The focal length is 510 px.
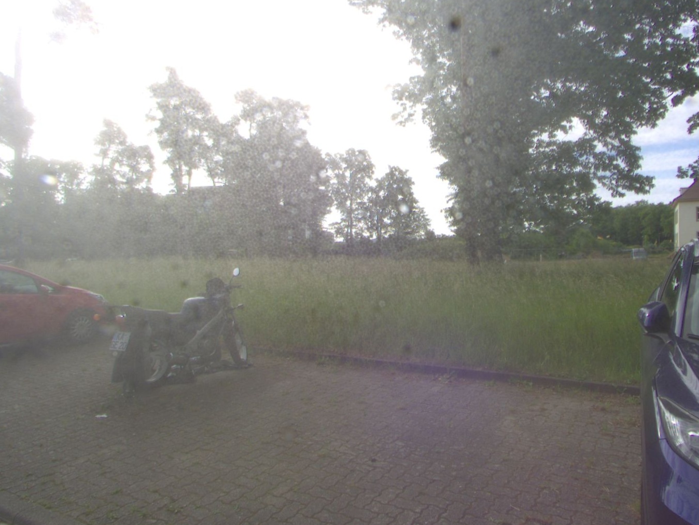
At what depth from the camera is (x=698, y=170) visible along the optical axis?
42512 mm

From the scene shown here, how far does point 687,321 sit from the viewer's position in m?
2.65

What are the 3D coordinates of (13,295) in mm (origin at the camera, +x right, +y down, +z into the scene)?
(-5216, 498, 8090)

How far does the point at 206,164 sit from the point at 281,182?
910 cm

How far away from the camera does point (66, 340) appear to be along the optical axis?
884 cm

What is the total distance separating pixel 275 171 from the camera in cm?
5684

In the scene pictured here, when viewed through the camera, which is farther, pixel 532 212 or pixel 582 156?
pixel 532 212

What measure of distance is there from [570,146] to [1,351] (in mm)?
25455

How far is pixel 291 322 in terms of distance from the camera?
26.7 feet

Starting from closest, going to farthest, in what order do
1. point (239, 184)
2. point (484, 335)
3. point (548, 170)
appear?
1. point (484, 335)
2. point (548, 170)
3. point (239, 184)

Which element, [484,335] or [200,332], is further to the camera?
[484,335]

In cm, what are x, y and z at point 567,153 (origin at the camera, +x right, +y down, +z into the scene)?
(1156, -555, 2660)

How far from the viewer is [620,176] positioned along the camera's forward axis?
25.6 metres

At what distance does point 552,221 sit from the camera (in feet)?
81.8

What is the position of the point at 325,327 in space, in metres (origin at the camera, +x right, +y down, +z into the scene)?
(-0.37, 0.97, 7.90)

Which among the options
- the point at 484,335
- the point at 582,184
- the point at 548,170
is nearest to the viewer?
the point at 484,335

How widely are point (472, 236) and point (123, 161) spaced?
2690 inches

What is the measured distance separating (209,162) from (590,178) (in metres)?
43.7

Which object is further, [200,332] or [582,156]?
[582,156]

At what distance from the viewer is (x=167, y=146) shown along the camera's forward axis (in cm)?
5451

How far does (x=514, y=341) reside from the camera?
6423 mm

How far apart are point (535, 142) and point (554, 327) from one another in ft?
81.1

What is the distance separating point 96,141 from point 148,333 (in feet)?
261
